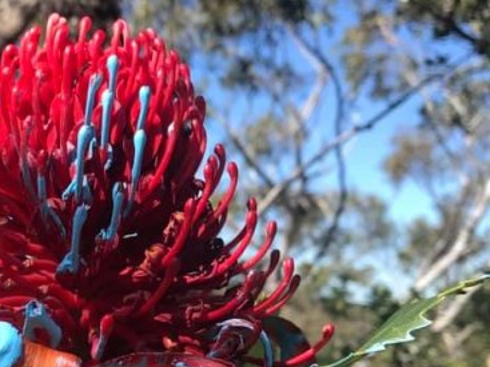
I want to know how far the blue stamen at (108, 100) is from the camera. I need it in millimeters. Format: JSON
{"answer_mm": 334}
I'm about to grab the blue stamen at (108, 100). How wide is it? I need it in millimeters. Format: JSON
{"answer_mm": 3}
